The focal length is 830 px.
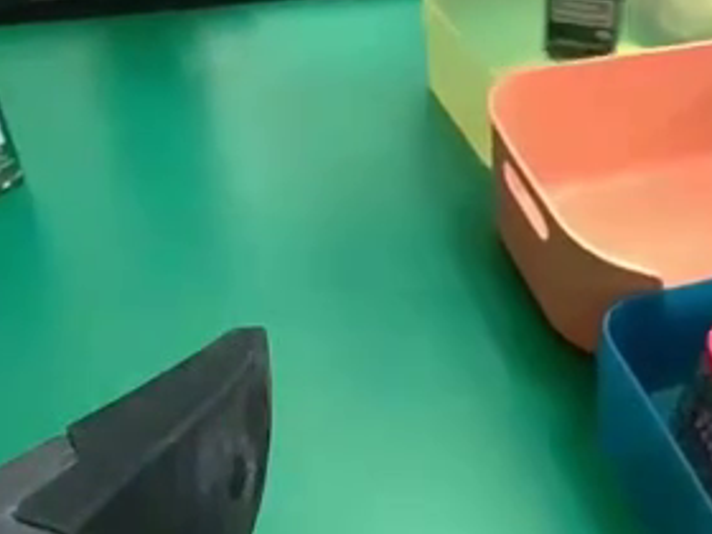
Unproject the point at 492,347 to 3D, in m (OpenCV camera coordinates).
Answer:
(0.067, 0.039, 0.397)

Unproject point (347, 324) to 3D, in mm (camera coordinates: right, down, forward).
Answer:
(-3, 28, 408)

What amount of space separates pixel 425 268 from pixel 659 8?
28.2 centimetres

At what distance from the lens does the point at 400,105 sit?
0.535 metres

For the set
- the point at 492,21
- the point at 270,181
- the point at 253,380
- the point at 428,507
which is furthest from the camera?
the point at 492,21

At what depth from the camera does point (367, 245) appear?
446 millimetres

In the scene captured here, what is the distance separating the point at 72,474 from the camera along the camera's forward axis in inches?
2.75

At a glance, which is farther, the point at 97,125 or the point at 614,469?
the point at 97,125

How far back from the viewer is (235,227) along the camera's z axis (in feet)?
1.494

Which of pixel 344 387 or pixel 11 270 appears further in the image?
pixel 11 270

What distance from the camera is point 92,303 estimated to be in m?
0.416

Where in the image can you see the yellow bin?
(489, 54)

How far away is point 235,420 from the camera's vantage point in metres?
0.092

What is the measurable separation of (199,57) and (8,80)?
0.400 feet

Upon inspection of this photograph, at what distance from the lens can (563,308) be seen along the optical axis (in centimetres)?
37.6

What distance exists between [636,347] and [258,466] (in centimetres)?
27.6

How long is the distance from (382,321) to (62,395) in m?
0.148

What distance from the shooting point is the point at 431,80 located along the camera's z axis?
54.1 centimetres
